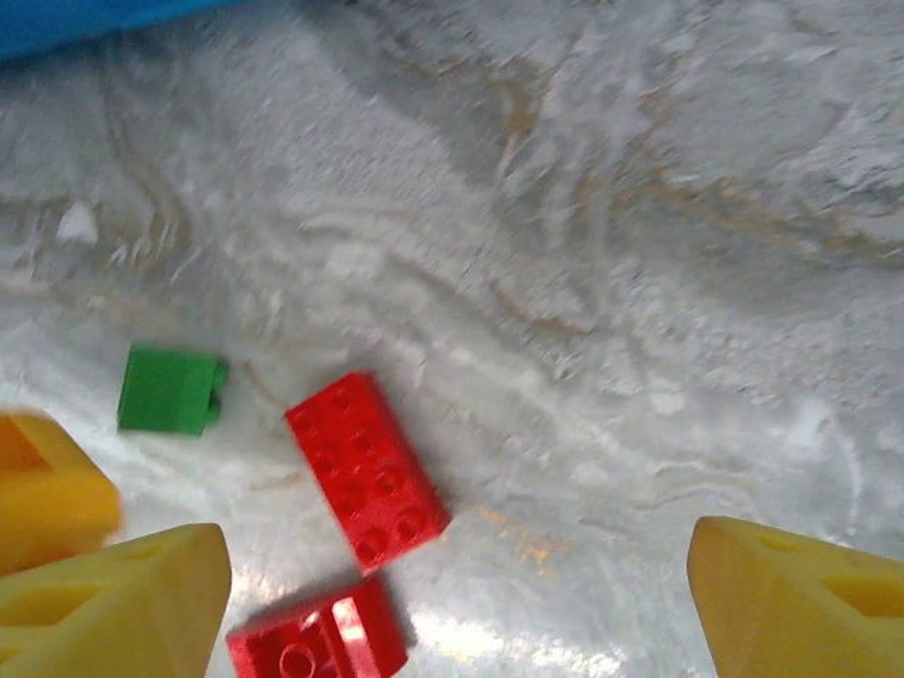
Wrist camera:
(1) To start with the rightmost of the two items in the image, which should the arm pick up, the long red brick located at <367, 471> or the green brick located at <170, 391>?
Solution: The long red brick
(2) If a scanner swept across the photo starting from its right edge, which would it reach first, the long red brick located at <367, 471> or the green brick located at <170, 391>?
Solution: The long red brick
